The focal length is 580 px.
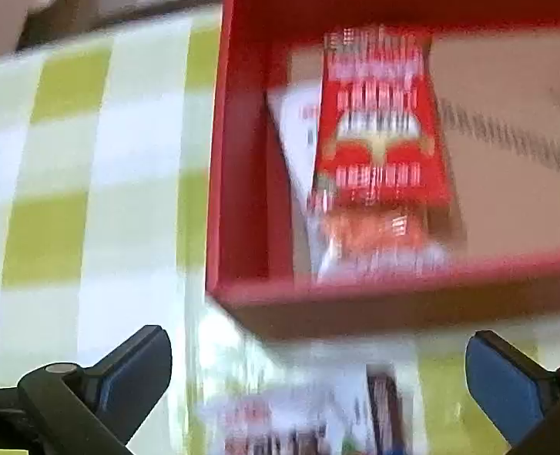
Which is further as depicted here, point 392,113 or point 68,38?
point 68,38

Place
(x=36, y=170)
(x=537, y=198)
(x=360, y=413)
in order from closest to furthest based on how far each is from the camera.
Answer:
1. (x=360, y=413)
2. (x=537, y=198)
3. (x=36, y=170)

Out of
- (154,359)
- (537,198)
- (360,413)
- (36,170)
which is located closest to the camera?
(154,359)

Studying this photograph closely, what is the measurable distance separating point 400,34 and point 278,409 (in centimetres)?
21.5

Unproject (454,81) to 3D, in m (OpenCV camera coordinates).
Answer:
(0.095, -0.080, 0.300)

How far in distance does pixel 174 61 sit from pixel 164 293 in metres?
0.150

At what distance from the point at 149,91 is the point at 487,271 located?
0.235 metres

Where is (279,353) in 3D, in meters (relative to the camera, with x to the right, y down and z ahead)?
(-0.001, 0.057, 0.258)

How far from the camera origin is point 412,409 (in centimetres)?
23.7

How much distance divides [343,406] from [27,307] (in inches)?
6.99

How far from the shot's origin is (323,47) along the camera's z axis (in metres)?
0.325

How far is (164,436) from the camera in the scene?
0.824 ft

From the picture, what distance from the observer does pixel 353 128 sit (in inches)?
10.48

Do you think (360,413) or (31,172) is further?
(31,172)

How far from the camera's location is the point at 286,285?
0.198 metres

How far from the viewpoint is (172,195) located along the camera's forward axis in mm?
303

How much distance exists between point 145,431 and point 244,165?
13.2 cm

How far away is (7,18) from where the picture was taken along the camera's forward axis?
1.800 feet

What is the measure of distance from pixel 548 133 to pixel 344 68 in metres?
0.114

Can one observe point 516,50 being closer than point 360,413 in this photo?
No

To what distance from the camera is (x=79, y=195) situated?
0.315 meters

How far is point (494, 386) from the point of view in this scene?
0.119 m

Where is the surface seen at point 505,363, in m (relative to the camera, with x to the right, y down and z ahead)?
(0.048, 0.030, 0.115)
